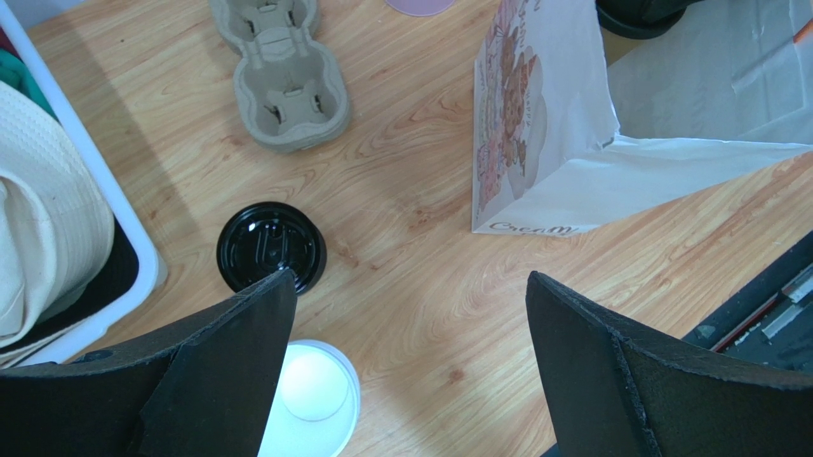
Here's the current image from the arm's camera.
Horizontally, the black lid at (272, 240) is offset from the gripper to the left.
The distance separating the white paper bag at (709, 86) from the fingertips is 28.7 cm.
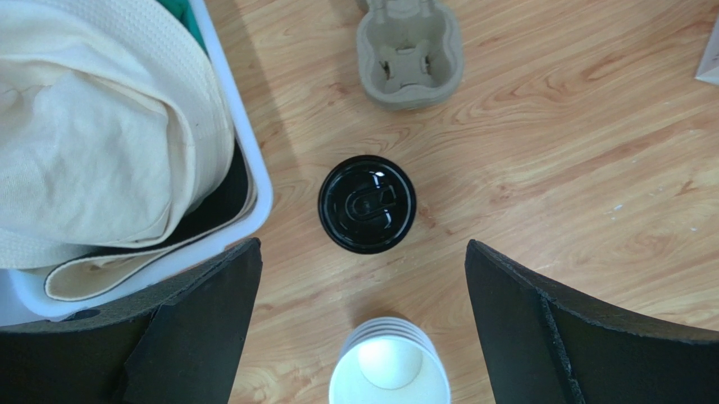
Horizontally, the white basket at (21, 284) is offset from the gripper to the left.
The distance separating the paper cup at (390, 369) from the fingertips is 24.5 cm.
